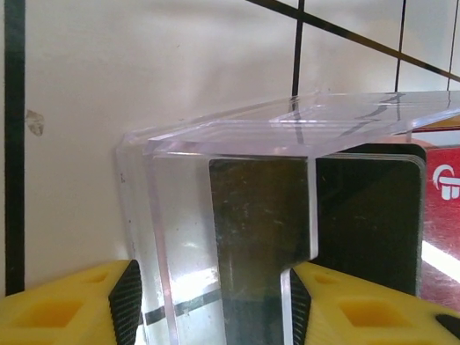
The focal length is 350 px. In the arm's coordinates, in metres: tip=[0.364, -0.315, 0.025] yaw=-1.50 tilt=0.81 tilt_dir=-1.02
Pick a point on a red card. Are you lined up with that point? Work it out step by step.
Red card: pixel (453, 218)
Spot straight below the gripper: (176, 259)
Gap right in the picture ≈ 0.056 m
Gap up in the picture ≈ 0.013 m
Picture right, in the arm's axes = (cos(yaw), sin(yaw)) = (cos(-1.50), sin(-1.50)) = (0.071, -0.997)
Picture up, in the arm's axes = (-sin(yaw), cos(yaw)) = (0.997, 0.071)
Move = gap right × picture right + gap up × picture up = 0.056 × (0.071, -0.997) + 0.013 × (0.997, 0.071) = (0.017, -0.055) m
New position = tip + move = (0.364, -0.315) + (0.017, -0.055) = (0.381, -0.370) m
Distance to move = √(0.017² + (-0.055)²) = 0.058 m
Lined up (within 0.02 m)? 0.058 ≥ 0.02, so no
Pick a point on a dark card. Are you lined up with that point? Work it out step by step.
Dark card: pixel (365, 218)
Spot straight below the gripper: (176, 259)
Gap right in the picture ≈ 0.025 m
Gap up in the picture ≈ 0.017 m
Picture right, in the arm's axes = (cos(yaw), sin(yaw)) = (cos(-1.50), sin(-1.50)) = (0.071, -0.997)
Picture up, in the arm's axes = (-sin(yaw), cos(yaw)) = (0.997, 0.071)
Move = gap right × picture right + gap up × picture up = 0.025 × (0.071, -0.997) + 0.017 × (0.997, 0.071) = (0.019, -0.024) m
New position = tip + move = (0.364, -0.315) + (0.019, -0.024) = (0.383, -0.339) m
Distance to move = √(0.019² + (-0.024)²) = 0.031 m
Lined up (within 0.02 m)? 0.031 ≥ 0.02, so no
